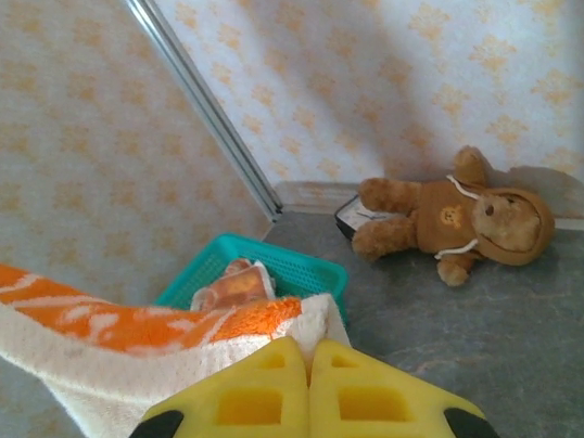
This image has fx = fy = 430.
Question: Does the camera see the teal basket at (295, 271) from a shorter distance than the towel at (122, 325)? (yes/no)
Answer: No.

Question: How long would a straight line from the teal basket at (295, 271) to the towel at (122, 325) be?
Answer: Approximately 595mm.

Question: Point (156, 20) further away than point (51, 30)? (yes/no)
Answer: Yes.

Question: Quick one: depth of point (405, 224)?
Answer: Looks like 696mm.

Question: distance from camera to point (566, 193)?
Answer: Point (566, 193) sits about 634mm away.

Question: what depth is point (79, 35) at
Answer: About 718mm.

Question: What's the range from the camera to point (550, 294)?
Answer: Roughly 572mm.

